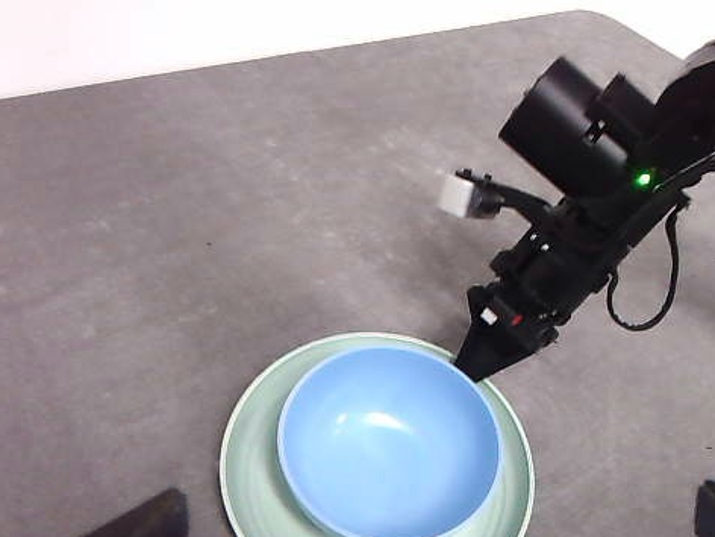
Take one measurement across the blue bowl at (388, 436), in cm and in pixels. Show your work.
Real size ≈ 14.3 cm
Edge pixels: (279, 447), (500, 447)
Size in the image = 500 − 279 = 221 px
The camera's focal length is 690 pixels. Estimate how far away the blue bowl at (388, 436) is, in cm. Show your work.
Distance from the camera = focal length × real size / size in the image = 690 × 14.3 / 221 = 44.6 cm
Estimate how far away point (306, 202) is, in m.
0.658
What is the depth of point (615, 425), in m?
0.538
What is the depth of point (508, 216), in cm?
70.3
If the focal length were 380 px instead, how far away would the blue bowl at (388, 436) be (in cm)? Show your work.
Distance from the camera = focal length × real size / size in the image = 380 × 14.3 / 221 = 24.6 cm
